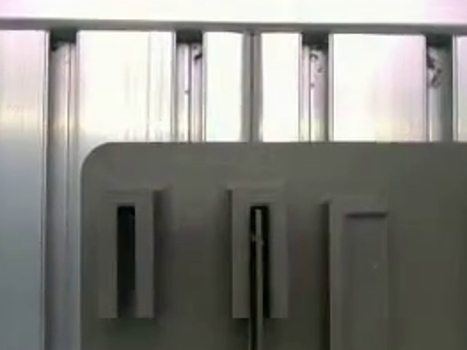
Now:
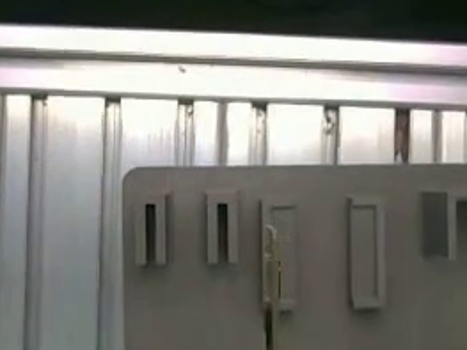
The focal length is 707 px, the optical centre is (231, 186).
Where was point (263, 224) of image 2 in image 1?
[331, 244]
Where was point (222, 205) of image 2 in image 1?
[259, 208]
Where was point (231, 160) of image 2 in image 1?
[269, 133]
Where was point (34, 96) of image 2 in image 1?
out of view
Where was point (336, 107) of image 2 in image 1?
[446, 39]
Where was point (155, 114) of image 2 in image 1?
[137, 56]
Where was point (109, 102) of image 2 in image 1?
[57, 39]
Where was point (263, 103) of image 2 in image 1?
[322, 35]
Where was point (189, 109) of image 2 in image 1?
[195, 49]
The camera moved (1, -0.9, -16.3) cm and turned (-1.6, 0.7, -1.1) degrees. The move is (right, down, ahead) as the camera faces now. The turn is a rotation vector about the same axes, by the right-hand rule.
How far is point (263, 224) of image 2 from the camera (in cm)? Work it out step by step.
Match in image 1: (331, 244)
Lens distortion: small
Without the rotation = (331, 244) rotated by (1.6, -0.7, 1.1) degrees = (321, 226)
Disparity in x = 321 − 263 = 58 px
Pixels from centre = 321 − 231 = 90 px
Depth = (focal length × move right − pixels from centre × move ahead) ÷ disparity = (707 × 1 − 90 × (-16.3)) ÷ 58 = (707 − (-1467)) ÷ 58 = 2174 ÷ 58 = 37.5 cm
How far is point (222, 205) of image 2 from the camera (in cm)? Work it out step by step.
Match in image 1: (259, 208)
Lens distortion: small
Without the rotation = (259, 208) rotated by (1.6, -0.7, 1.1) degrees = (250, 189)
Disparity in x = 250 − 222 = 28 px
Pixels from centre = 250 − 231 = 19 px
Depth = (focal length × move right − pixels from centre × move ahead) ÷ disparity = (707 × 1 − 19 × (-16.3)) ÷ 28 = (707 − (-309.7)) ÷ 28 = 1016.7 ÷ 28 = 36.3 cm
